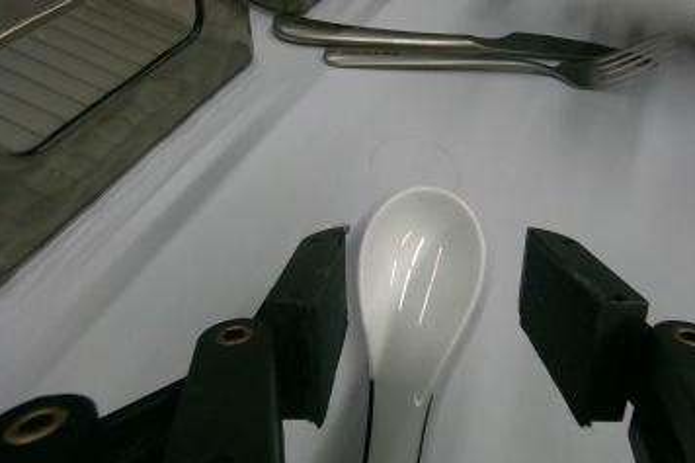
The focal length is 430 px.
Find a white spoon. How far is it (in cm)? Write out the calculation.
Location: (424, 272)
Edge pixels: (364, 327), (465, 327)
Apparent span = 465 - 364 = 101 px
True span ≈ 3.6 cm
Distance = focal length × true span / apparent span = 430 × 3.6 / 101 = 15.3 cm
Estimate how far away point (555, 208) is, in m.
0.19
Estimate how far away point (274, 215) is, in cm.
16.0
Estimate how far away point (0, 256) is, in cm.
12.4
